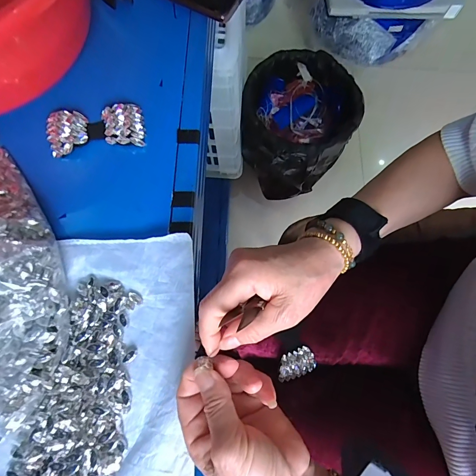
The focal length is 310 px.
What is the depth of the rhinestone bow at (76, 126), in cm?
30.7
